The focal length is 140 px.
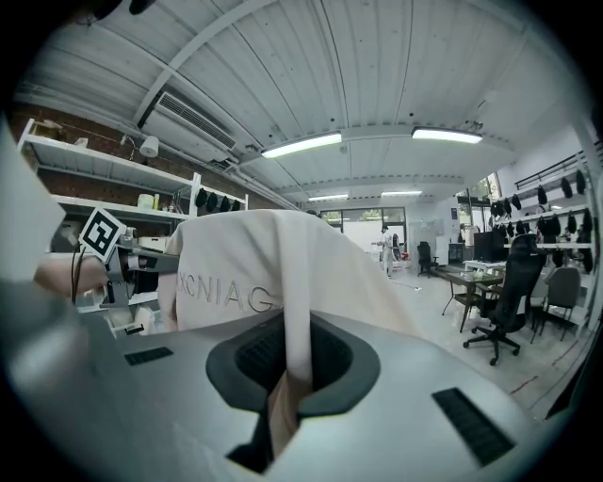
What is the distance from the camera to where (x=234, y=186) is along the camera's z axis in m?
2.930

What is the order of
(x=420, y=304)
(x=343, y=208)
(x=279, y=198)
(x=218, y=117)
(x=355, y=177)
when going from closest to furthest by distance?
(x=218, y=117), (x=420, y=304), (x=355, y=177), (x=279, y=198), (x=343, y=208)

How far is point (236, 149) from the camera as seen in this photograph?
2325 mm

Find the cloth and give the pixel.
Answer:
(255, 265)

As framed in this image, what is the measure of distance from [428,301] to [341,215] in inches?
143.38

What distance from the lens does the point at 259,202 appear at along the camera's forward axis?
3.852m

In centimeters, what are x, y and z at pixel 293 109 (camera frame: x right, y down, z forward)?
(-9.9, -174.8, 153.0)

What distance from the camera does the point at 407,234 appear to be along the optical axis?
13.800ft

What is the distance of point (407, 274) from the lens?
161.14 inches

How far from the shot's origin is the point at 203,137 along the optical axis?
5.102 ft

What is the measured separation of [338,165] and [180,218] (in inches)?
125.89

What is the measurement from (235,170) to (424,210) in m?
5.802

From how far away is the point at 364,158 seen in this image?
2688mm

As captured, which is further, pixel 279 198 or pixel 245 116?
pixel 279 198

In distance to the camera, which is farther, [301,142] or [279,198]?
[279,198]

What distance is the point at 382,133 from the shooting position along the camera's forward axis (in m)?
1.653

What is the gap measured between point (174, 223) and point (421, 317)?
390.8cm

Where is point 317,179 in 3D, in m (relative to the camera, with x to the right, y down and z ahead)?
(0.455, -1.679, 3.814)
